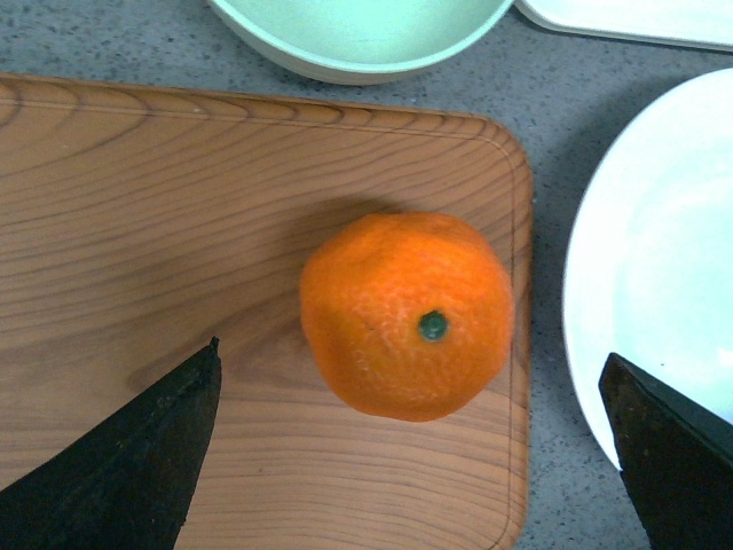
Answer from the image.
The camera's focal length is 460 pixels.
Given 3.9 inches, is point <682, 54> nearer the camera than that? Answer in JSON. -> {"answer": false}
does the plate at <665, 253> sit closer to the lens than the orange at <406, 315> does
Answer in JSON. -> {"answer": false}
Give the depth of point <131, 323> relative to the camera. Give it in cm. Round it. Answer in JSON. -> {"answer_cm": 18}
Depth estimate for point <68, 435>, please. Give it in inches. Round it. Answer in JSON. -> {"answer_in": 7}
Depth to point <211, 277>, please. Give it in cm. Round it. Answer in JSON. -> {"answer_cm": 19}
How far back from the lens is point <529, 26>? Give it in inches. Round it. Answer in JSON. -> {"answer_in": 9}
